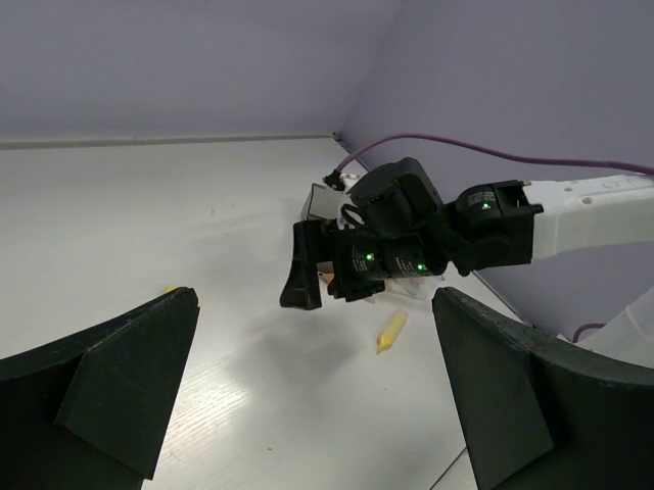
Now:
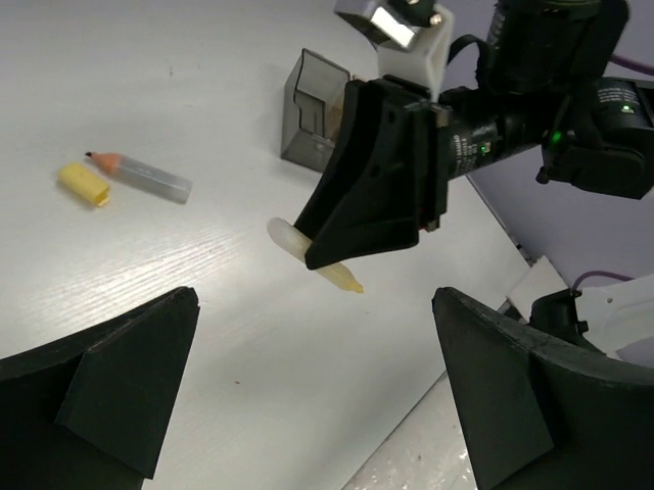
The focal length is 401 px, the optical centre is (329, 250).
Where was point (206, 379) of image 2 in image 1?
[243, 445]
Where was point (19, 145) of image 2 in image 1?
[106, 269]
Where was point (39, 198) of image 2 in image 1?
[117, 305]
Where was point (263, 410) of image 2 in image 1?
[293, 475]
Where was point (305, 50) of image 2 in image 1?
[314, 184]
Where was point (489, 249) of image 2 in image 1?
hidden
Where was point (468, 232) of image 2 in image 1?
hidden
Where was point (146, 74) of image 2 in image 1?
[194, 214]
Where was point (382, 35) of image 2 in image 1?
moved
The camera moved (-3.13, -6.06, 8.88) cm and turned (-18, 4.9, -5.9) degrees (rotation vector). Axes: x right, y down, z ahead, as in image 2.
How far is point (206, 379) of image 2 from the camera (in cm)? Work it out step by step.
In image 1: (243, 445)
Lens distortion: small
Corrected for the turn = (243, 445) rotated by (18, -4.9, 5.9) degrees = (204, 298)
Disparity in y = 298 - 379 = -81 px
Pixels from centre = 298 - 250 = 48 px
Depth = (focal length * move down - pixels from centre * move ahead) / disparity = (401 * (-6.06) - 48 * 8.88) / (-81) = (-2430.06 - 426.24) / (-81) = -2856.3 / (-81) = 35.3 cm
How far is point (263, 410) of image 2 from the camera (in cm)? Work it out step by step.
In image 1: (293, 475)
Lens distortion: small
Corrected for the turn = (293, 475) rotated by (18, -4.9, 5.9) degrees = (249, 326)
Disparity in y = 326 - 410 = -84 px
Pixels from centre = 326 - 250 = 76 px
Depth = (focal length * move down - pixels from centre * move ahead) / disparity = (401 * (-6.06) - 76 * 8.88) / (-84) = (-2430.06 - 674.88) / (-84) = -3104.94 / (-84) = 37.0 cm
